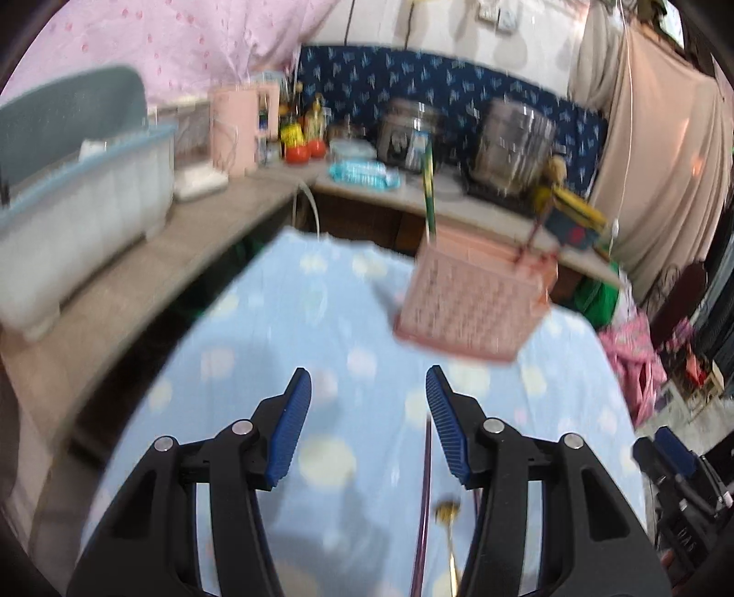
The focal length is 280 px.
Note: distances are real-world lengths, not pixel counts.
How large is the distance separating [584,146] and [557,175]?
298 mm

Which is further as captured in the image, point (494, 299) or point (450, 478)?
point (494, 299)

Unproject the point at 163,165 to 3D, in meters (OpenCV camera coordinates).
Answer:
(-0.313, -0.204, 0.313)

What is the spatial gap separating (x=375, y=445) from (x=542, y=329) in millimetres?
371

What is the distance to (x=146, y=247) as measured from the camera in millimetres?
342

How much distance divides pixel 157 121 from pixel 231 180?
0.256 metres

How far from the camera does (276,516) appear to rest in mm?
176

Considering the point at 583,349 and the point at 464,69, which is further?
the point at 464,69

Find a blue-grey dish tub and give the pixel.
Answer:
(78, 202)

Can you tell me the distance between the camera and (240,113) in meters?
0.529

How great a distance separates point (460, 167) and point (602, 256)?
2.428ft

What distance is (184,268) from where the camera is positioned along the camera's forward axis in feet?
1.061

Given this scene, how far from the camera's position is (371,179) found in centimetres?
73.8

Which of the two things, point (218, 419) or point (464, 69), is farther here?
point (464, 69)

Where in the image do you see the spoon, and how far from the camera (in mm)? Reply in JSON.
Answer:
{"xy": [452, 528], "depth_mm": 186}

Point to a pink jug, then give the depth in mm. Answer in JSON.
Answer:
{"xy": [239, 133], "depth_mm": 562}

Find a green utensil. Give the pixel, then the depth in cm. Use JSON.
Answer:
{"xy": [429, 193], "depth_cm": 28.6}

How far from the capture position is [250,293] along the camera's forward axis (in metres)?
0.366

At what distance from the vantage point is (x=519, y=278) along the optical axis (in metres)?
0.271

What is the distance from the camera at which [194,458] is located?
6.2 centimetres

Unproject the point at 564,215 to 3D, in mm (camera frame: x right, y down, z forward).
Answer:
(630, -264, 714)

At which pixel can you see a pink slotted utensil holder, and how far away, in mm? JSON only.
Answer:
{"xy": [473, 299], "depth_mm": 300}
